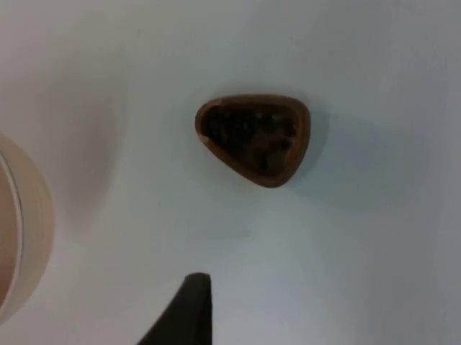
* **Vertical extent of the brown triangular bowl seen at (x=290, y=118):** 2.4 centimeters
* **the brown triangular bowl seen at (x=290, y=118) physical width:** 8.7 centimeters
